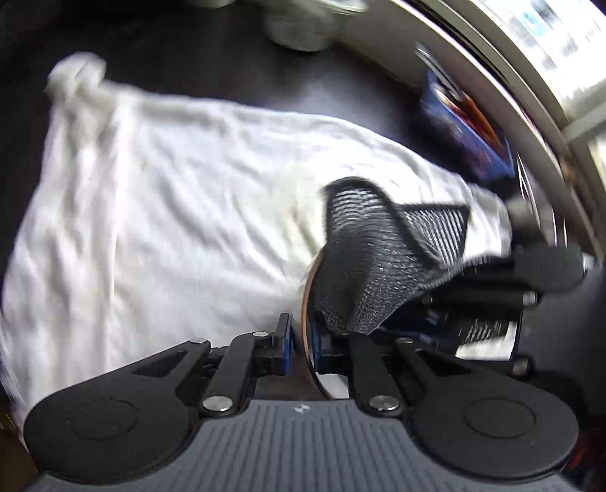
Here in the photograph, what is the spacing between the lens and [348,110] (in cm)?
26.8

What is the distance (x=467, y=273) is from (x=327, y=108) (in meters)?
0.205

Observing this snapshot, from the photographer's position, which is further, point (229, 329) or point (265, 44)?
point (265, 44)

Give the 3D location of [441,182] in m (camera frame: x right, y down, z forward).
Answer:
(0.160, -0.079, 0.287)

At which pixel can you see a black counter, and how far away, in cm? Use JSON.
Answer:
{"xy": [235, 80], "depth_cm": 22.4}

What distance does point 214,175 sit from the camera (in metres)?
0.189

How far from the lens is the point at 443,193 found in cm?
28.4

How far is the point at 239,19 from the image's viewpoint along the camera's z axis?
0.259 m

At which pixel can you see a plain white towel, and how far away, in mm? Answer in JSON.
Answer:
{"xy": [159, 212], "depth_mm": 166}

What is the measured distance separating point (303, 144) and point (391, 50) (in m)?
0.235

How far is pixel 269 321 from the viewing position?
6.93 inches

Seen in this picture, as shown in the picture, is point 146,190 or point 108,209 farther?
point 146,190

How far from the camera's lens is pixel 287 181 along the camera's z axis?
0.210 meters

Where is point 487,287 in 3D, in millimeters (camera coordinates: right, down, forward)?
(102, 19, 129)

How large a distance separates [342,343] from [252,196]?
0.423ft

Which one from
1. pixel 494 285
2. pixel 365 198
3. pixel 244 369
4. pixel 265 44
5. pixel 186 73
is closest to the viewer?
pixel 244 369

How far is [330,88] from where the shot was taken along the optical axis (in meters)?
0.270

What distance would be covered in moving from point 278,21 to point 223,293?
0.295m

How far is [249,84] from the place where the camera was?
0.750 feet
